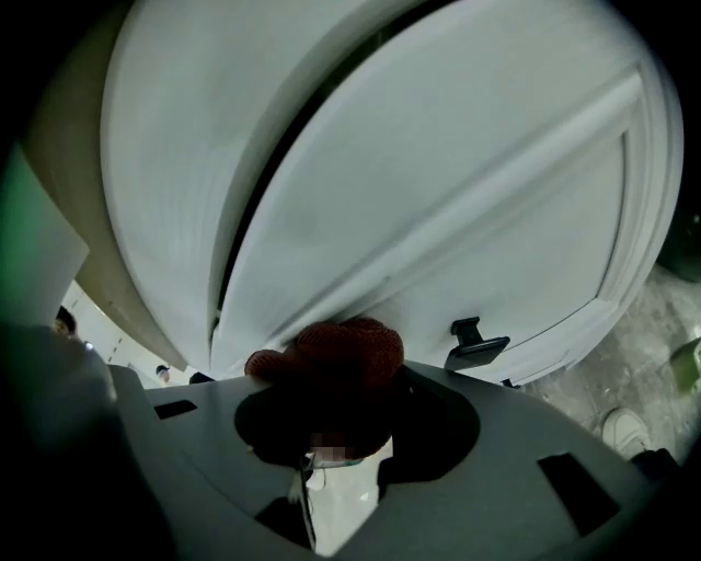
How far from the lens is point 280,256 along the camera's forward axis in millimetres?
77

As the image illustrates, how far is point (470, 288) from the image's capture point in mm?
95

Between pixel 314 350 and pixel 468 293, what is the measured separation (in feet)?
0.337

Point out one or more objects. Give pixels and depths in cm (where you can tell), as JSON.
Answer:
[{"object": "dark red cloth", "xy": [333, 362], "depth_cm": 8.8}, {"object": "small black handle", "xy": [478, 343]}]

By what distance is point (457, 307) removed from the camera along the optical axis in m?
0.102

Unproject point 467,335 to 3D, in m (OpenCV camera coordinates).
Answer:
(0.082, 0.042, 0.104)

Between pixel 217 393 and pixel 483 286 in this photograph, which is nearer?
pixel 217 393

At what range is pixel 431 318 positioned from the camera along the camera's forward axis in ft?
0.348

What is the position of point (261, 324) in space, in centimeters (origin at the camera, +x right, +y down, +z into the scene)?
(-6.6, 3.3, 10.5)

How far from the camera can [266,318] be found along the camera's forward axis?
4.01 inches

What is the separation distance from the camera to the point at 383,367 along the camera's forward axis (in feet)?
0.294

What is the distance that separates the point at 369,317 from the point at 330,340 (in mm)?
30

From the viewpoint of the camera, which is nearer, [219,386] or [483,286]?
[219,386]

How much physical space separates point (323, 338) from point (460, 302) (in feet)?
0.299

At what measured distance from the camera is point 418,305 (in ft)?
0.331

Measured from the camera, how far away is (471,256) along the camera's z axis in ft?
0.267
